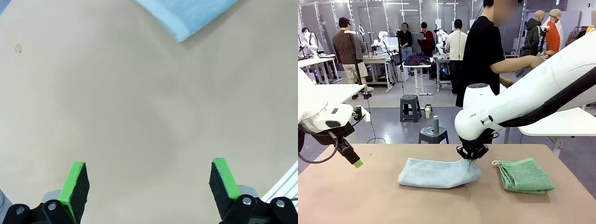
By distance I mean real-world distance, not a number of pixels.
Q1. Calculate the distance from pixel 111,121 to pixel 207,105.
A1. Approximately 0.148 m.

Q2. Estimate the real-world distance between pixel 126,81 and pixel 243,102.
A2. 0.182 m or so.

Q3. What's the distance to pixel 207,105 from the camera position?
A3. Depth: 0.323 m.

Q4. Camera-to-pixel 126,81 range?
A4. That's 0.333 m.

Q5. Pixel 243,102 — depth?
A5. The depth is 0.317 m.

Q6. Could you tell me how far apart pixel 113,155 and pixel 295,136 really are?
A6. It's about 0.302 m.

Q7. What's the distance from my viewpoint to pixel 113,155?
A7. About 0.343 m.

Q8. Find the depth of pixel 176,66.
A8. Maybe 0.323 m.

